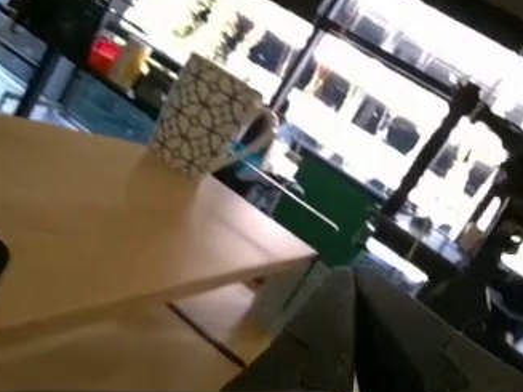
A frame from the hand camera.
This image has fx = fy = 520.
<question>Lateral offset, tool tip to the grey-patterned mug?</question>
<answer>Estimate: 85 mm left.</answer>
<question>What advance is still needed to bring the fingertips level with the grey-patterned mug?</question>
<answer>About 332 mm along the axis.</answer>
